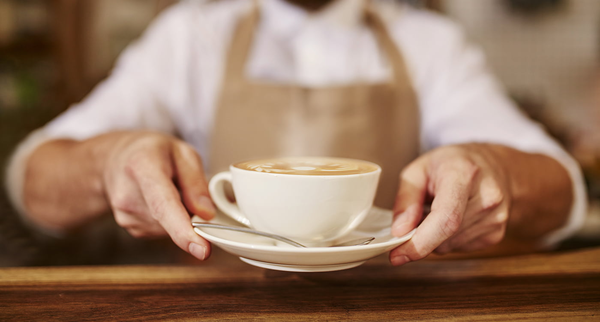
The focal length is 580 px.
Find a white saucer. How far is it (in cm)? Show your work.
Pixel: (309, 254)
Edges: (197, 233), (409, 238)
Span in pixels = sqrt((409 - 197)^2 + (238 - 233)^2) = 212 px
Physical span: about 13.9 cm
Distance from the camera = focal length * physical span / span in pixels = 580 * 13.9 / 212 = 38.0 cm
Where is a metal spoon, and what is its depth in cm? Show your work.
Pixel: (276, 237)
Edges: (191, 224), (370, 242)
Span in pixels = sqrt((370 - 191)^2 + (242 - 224)^2) = 180 px
Physical span: about 13.3 cm
Distance from the camera = focal length * physical span / span in pixels = 580 * 13.3 / 180 = 42.9 cm
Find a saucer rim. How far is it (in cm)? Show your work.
Pixel: (307, 248)
Edges: (193, 229), (408, 240)
Span in pixels = sqrt((408 - 193)^2 + (240 - 229)^2) = 215 px
Physical span: about 13.5 cm
Distance from the camera = focal length * physical span / span in pixels = 580 * 13.5 / 215 = 36.4 cm
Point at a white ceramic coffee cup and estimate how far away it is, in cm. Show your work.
Pixel: (298, 201)
Edges: (212, 198), (372, 202)
Span in pixels = sqrt((372 - 212)^2 + (202 - 198)^2) = 160 px
Physical span: about 11.2 cm
Distance from the camera = focal length * physical span / span in pixels = 580 * 11.2 / 160 = 40.6 cm
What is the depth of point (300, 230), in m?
0.418
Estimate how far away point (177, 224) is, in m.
0.409
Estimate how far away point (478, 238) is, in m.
0.485
